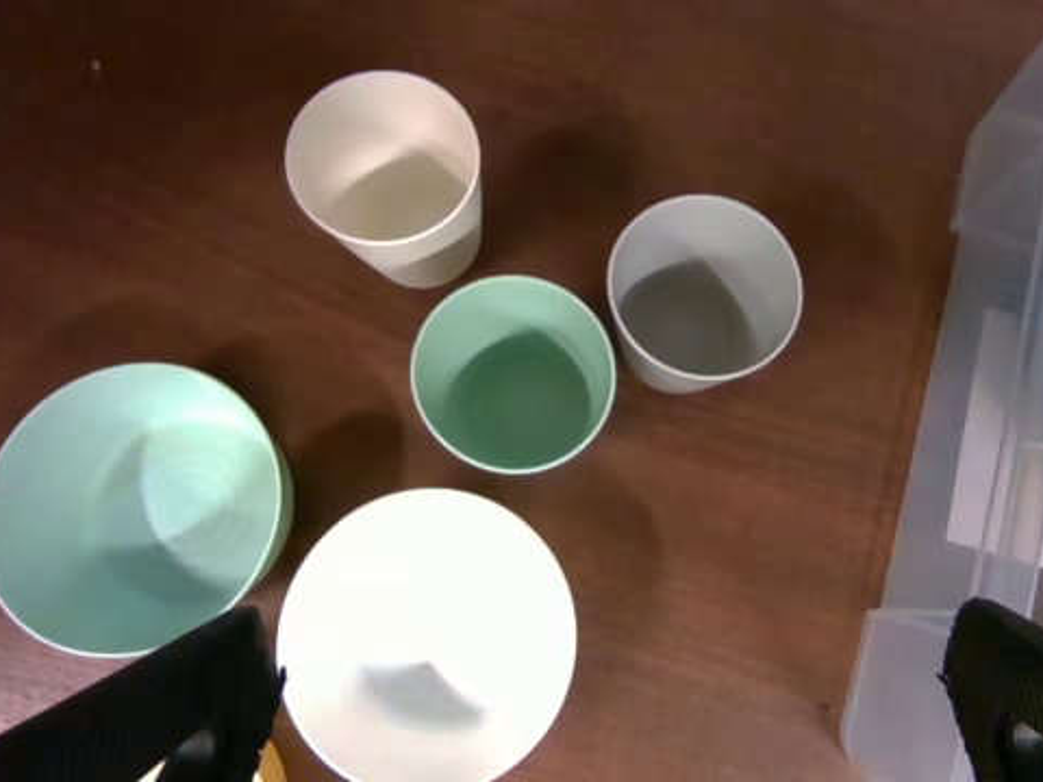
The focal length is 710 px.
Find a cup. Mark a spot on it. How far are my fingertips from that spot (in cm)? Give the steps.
Where the fingertips would meet: at (611, 643), depth ≈ 9.5 cm
Cup: at (383, 153), depth ≈ 33.0 cm
Ahead = object depth - fingertip depth = 33.0 - 9.5 = 23.5 cm
Right of the fingertips ≈ -11.0 cm
Down from the fingertips ≈ -14.7 cm
Distance = sqrt(ahead^2 + right^2 + down^2) = sqrt(23.5^2 + (-11.0)^2 + (-14.7)^2) = 29.8 cm
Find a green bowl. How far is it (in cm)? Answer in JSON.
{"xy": [135, 507], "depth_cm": 33.1}
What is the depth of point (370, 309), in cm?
35.8
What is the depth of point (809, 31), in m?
0.40
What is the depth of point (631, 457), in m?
0.35
